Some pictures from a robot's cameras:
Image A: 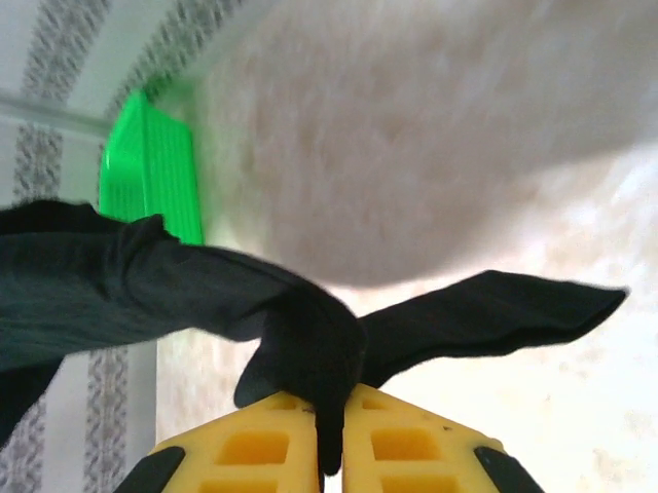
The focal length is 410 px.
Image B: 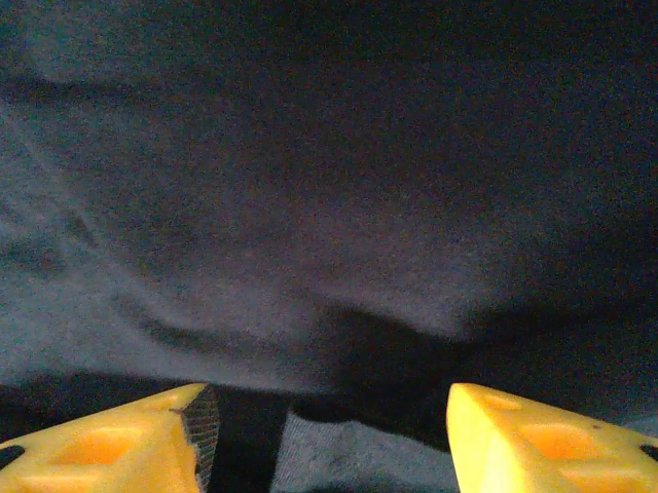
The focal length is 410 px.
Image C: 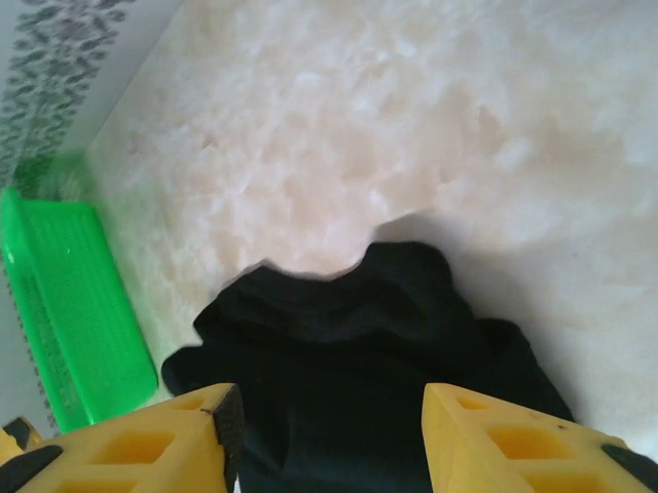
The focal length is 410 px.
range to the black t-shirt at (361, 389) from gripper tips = 145 mm.
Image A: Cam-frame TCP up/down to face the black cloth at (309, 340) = Up.
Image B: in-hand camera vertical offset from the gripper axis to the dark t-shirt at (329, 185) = Up 47 mm.
